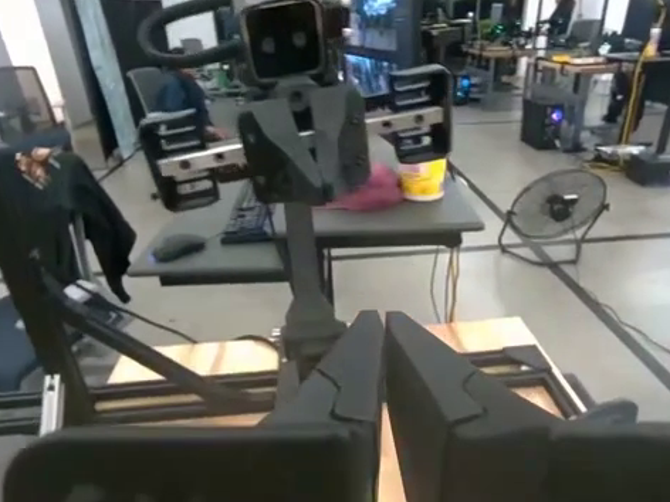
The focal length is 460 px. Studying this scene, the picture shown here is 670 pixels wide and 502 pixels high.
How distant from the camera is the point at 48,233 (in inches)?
60.79

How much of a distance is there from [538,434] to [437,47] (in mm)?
1199

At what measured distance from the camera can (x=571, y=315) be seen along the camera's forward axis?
2316 mm

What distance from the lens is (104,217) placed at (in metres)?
1.612

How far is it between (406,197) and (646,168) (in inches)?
147.53

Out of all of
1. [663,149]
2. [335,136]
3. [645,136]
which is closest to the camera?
[335,136]

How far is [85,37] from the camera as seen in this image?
4.791 meters

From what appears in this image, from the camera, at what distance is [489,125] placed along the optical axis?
19.667ft

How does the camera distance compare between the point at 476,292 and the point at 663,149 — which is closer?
the point at 476,292

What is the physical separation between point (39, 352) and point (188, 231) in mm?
555

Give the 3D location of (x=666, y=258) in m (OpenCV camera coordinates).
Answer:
(2.028, 0.047, 2.769)

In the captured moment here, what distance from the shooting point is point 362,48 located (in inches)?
42.33

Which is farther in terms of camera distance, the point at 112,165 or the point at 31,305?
the point at 112,165

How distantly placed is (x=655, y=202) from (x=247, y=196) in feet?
11.666

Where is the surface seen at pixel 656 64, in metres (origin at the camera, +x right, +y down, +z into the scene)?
(2.800, -1.625, 3.942)

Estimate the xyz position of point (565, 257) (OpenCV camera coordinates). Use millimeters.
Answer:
(1441, 40, 2847)

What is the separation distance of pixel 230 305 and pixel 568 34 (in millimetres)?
4895

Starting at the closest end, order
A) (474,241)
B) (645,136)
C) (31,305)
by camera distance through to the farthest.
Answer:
(31,305), (474,241), (645,136)

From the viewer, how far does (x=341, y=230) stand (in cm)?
96.7

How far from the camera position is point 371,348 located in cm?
8.2

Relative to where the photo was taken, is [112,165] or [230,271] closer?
[230,271]

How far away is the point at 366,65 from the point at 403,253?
2005 millimetres

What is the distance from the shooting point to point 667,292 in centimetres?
244.4
